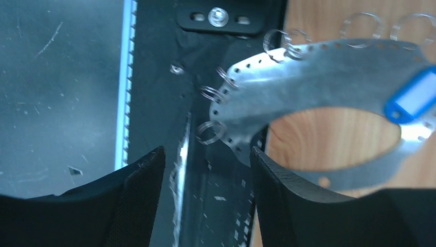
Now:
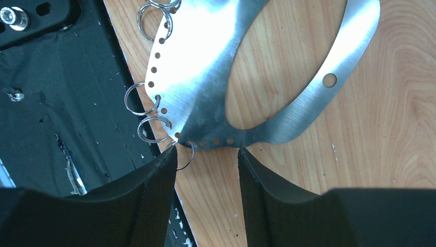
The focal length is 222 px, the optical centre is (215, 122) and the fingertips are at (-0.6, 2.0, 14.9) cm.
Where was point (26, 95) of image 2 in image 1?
[184, 72]
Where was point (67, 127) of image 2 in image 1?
[200, 110]
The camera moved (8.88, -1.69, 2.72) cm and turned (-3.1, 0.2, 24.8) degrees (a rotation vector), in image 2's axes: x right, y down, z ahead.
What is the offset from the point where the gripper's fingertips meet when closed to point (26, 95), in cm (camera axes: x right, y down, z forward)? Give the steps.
Match in image 1: (184, 72)
Lens distortion: small
Without the rotation = (184, 72) rotated by (3.1, -0.2, -24.8) degrees = (162, 78)
Parallax in x = 162 − 26 = 136 px
Pixels from centre = 162 − 215 = -53 px
Depth = (focal length × move right − pixels from centre × move ahead) / parallax = (222 × 8.88 − (-53) × 2.72) / 136 = (1971.36 − (-144.16)) / 136 = 2115.52 / 136 = 15.6 cm
Right of the camera ≈ -13.5 cm
Down from the camera ≈ -1.9 cm
Offset = (right, down, depth) − fingertips = (-13.5, -1.9, 15.6) − (-0.6, 2.0, 14.9) = (-12.9, -3.9, 0.7) cm
Would the fingertips close on that exact spot? no
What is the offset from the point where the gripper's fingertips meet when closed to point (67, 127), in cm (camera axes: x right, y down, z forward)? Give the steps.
Match in image 1: (200, 110)
Lens distortion: small
Without the rotation = (200, 110) rotated by (3.1, -0.2, -24.8) degrees = (193, 106)
Parallax in x = 193 − 67 = 126 px
Pixels from centre = 193 − 215 = -22 px
Depth = (focal length × move right − pixels from centre × move ahead) / parallax = (222 × 8.88 − (-22) × 2.72) / 126 = (1971.36 − (-59.84)) / 126 = 2031.2 / 126 = 16.1 cm
Right of the camera ≈ -10.9 cm
Down from the camera ≈ 0.4 cm
Offset = (right, down, depth) − fingertips = (-10.9, 0.4, 16.1) − (-0.6, 2.0, 14.9) = (-10.3, -1.6, 1.2) cm
Would the fingertips close on that exact spot? no
